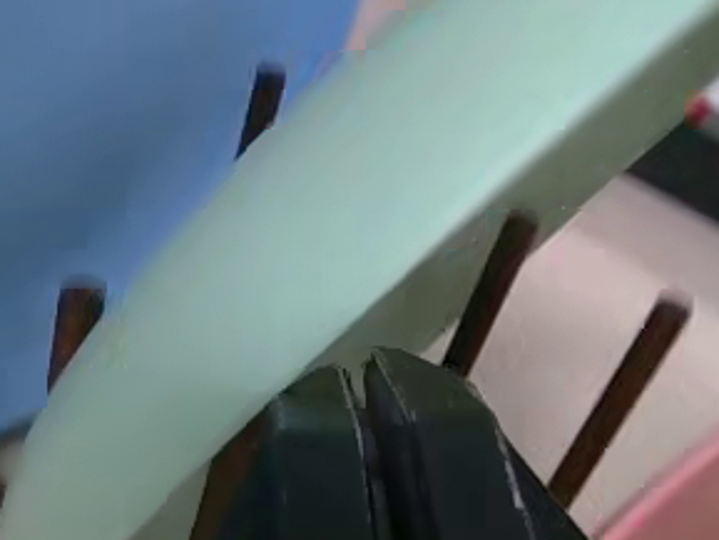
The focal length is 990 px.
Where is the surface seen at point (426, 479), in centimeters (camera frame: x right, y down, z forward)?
(0.5, 1.5, 7.0)

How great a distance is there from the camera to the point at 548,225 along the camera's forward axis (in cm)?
26.9

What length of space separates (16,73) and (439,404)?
0.18 meters

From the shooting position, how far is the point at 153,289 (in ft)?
0.36

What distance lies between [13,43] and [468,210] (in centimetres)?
16.0

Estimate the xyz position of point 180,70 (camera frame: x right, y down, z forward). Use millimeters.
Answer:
(-49, -53, 265)

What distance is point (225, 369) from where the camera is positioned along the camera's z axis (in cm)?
9.7

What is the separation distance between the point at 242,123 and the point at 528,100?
0.19m

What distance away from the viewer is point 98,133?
25.2 centimetres

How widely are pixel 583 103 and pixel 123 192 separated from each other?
184 mm

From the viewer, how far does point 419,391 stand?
0.270ft

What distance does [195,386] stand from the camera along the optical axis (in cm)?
9.8

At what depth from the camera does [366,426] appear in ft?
0.28

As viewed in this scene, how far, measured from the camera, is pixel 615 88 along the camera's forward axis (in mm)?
101

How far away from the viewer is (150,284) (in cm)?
11.1

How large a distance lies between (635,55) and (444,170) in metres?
0.02

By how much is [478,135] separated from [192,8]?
0.587 feet

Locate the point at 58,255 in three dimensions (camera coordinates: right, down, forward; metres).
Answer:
(-0.079, -0.004, 0.251)
